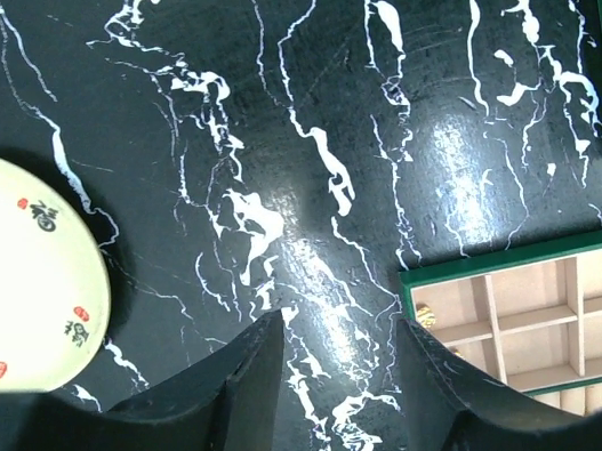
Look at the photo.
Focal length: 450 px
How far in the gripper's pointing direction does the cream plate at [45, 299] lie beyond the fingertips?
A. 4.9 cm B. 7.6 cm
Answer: B.
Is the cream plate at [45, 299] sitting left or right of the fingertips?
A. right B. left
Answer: B.
